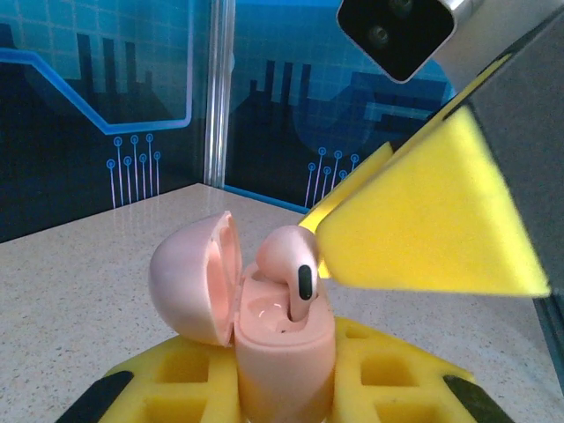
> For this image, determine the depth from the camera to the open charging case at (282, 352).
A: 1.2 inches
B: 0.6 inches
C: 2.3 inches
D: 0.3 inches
C: 2.3 inches
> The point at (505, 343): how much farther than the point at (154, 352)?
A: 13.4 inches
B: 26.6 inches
A: 13.4 inches
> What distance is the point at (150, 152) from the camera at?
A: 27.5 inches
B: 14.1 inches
A: 27.5 inches
